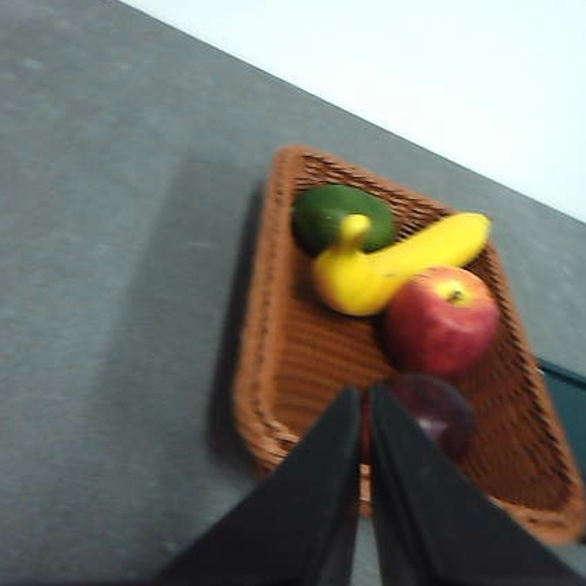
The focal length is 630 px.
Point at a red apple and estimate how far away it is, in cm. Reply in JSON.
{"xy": [439, 320], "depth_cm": 38.5}
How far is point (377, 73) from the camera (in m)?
0.738
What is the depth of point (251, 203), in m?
0.510
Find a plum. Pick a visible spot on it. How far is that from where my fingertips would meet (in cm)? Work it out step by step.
Where the fingertips would meet: pixel (370, 404), depth ≈ 12.3 cm
Plum: pixel (436, 409), depth ≈ 32.1 cm
Ahead = object depth − fingertip depth = 32.1 − 12.3 = 19.8 cm
Right of the fingertips ≈ 3.5 cm
Down from the fingertips ≈ 5.0 cm
Straight-line distance = √(ahead² + right² + down²) = √(19.8² + 3.5² + 5.0²) = 20.7 cm
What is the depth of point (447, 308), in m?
0.391
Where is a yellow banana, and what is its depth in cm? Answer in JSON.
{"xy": [391, 267], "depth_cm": 43.1}
